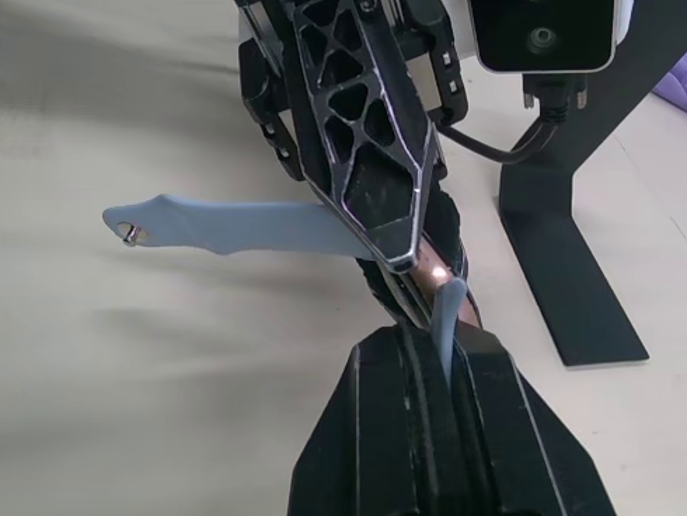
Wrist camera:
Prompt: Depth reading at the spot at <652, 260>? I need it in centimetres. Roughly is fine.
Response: 33

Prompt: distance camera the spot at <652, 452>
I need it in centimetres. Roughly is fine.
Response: 24

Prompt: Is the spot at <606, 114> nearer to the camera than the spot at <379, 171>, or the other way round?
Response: spot at <379, 171>

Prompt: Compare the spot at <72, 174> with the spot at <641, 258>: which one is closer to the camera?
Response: spot at <72, 174>

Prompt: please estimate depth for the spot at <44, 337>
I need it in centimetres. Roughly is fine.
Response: 17

